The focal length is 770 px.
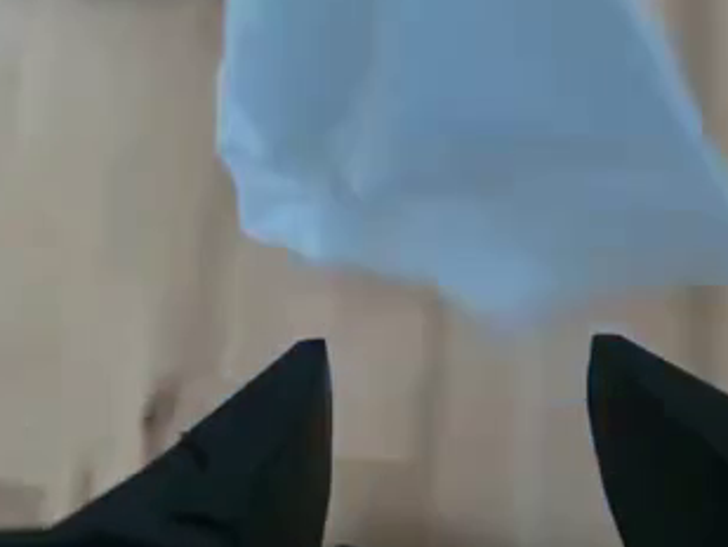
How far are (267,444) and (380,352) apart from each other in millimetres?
281

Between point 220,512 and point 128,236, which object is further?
point 128,236

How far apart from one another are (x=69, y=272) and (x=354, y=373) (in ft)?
0.492

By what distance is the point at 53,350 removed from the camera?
0.375 meters

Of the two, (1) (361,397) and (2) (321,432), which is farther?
(1) (361,397)

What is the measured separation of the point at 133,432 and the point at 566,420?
0.657 ft

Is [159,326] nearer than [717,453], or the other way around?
[717,453]

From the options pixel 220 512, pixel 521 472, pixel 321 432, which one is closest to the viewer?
pixel 220 512

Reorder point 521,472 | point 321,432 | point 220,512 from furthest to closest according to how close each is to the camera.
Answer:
point 521,472
point 321,432
point 220,512

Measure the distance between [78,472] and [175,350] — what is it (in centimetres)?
7.2

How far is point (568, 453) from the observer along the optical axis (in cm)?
33.5

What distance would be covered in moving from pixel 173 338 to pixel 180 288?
0.024 m

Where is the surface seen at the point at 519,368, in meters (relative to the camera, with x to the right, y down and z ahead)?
(0.071, 0.043, 0.343)

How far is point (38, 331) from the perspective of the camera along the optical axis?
1.239 feet

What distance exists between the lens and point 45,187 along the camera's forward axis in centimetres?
38.9

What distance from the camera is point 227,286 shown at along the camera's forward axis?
14.48 inches

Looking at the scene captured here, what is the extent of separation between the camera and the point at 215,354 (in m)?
0.364

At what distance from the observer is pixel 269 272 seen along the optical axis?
1.200 feet

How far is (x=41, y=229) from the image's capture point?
38.6 cm

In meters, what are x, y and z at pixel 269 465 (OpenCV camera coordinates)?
(-0.008, 0.017, 0.069)

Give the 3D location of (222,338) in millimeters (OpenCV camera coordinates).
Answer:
(-66, 31, 364)

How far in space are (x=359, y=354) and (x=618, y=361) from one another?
0.261 meters

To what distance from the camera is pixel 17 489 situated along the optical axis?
1.206 feet
